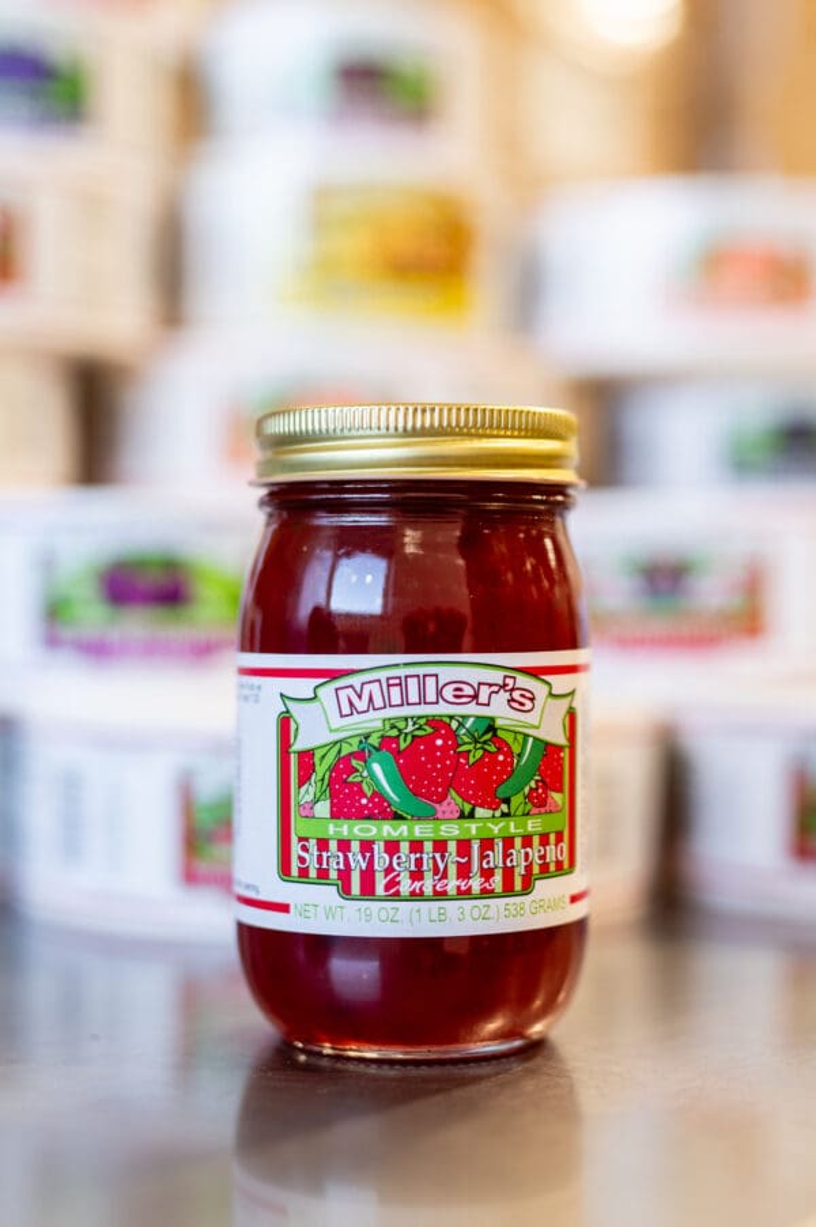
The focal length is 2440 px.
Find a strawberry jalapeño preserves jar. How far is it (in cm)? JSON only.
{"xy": [415, 731], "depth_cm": 53.7}
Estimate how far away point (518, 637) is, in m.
0.546
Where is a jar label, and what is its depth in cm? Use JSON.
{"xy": [410, 792], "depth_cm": 53.8}
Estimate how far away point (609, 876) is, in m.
0.751
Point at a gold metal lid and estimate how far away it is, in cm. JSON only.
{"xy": [418, 442], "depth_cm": 54.0}
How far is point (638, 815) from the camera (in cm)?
76.3
